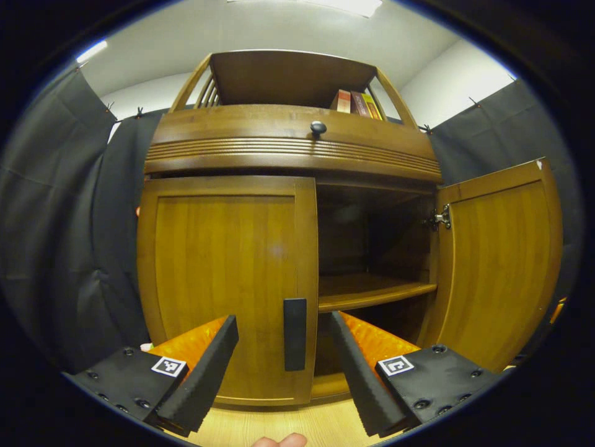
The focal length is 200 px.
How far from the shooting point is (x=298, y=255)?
0.950 feet

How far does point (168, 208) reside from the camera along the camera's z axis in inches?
10.15

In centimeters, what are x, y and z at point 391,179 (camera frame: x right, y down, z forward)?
(17.7, -9.3, 33.5)

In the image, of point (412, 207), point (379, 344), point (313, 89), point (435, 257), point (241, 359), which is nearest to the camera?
point (379, 344)

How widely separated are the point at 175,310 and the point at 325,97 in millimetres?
959

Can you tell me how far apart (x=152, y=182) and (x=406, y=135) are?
1.669 feet

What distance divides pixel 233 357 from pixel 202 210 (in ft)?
0.919

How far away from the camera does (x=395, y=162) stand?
0.328m

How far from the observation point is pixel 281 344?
0.264m

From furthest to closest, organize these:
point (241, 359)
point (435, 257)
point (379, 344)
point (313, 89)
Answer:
point (313, 89), point (435, 257), point (241, 359), point (379, 344)

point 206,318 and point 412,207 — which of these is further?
point 412,207

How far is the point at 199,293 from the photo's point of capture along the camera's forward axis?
0.253m

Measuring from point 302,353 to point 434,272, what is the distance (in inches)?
12.70

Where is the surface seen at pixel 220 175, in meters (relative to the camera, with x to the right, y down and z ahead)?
(-0.119, -0.087, 0.288)

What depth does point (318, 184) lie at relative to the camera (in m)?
0.317

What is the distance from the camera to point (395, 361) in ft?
0.213

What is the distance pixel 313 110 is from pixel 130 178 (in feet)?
3.073

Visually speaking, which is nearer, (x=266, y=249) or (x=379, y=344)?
(x=379, y=344)

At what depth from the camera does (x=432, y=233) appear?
36.1 centimetres

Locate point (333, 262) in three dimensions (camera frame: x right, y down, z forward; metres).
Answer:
(0.127, 0.154, 0.680)

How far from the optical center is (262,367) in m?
0.252

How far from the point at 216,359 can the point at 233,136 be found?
0.329 metres
